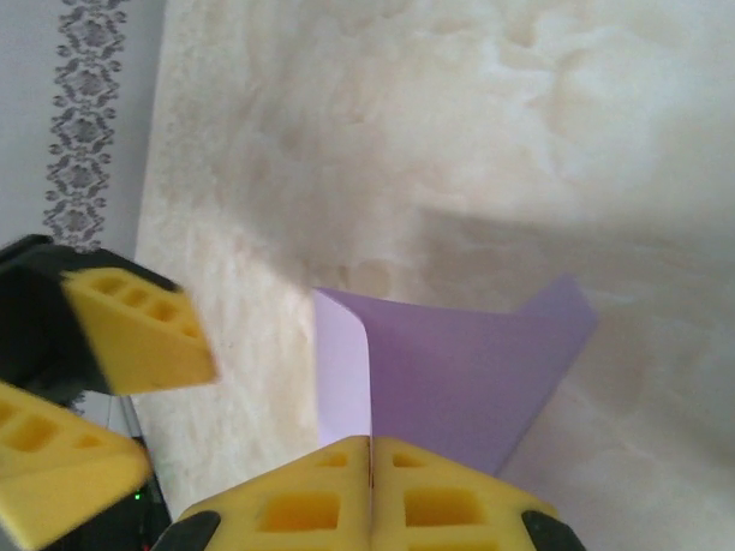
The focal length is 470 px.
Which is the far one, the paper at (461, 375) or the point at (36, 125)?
The point at (36, 125).
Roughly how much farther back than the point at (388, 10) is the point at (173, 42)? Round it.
Roughly 13 inches.
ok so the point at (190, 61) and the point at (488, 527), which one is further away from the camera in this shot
The point at (190, 61).
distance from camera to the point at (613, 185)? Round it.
Roughly 5 inches.
